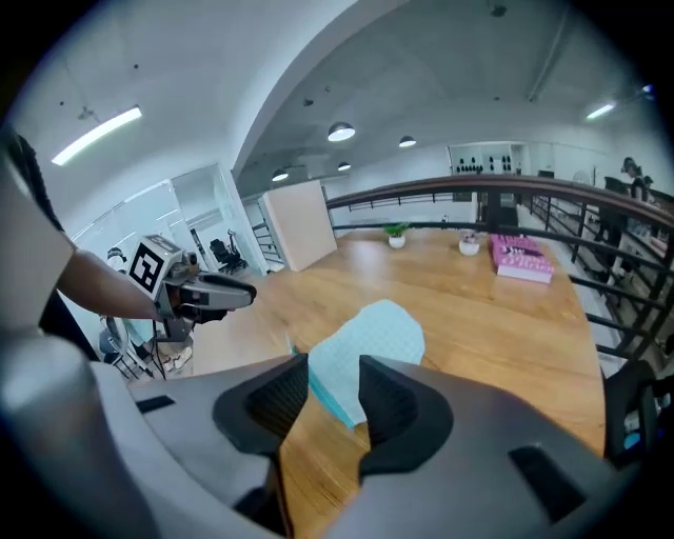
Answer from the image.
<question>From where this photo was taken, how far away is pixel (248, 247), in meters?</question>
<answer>2.934</answer>
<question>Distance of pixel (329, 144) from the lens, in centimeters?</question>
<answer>460.0</answer>
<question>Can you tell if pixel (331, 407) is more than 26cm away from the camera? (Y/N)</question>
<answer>N</answer>
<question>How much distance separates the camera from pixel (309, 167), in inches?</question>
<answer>186.6</answer>
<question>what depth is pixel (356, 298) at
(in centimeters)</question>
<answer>38.7</answer>
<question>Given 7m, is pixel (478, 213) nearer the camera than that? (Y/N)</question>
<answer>Y</answer>
